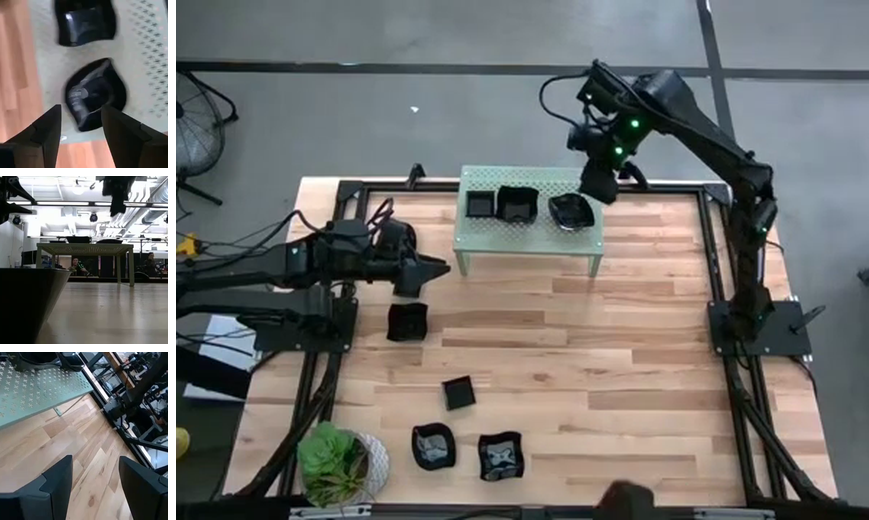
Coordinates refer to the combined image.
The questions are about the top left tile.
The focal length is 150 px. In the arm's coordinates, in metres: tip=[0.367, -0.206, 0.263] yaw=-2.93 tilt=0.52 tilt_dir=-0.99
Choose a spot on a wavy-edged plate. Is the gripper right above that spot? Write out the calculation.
Wavy-edged plate: pixel (96, 93)
Where the gripper would land: (92, 106)
Error right in the picture ≈ 0.006 m
Error up in the picture ≈ 0.019 m
Picture right, in the arm's axes = (cos(yaw), sin(yaw)) = (cos(-2.93), sin(-2.93)) = (-0.978, -0.210)
Picture up, in the arm's axes = (-sin(yaw), cos(yaw)) = (0.210, -0.978)
Move = error right × picture right + error up × picture up = 0.006 × (-0.978, -0.210) + 0.019 × (0.210, -0.978) = (-0.002, -0.020) m
Goal = tip + move = (0.367, -0.206) + (-0.002, -0.020) = (0.365, -0.226) m
Distance to move = √((-0.002)² + (-0.020)²) = 0.02010 m
Lined up (within 0.02 m)? 0.02010 ≥ 0.02, so no
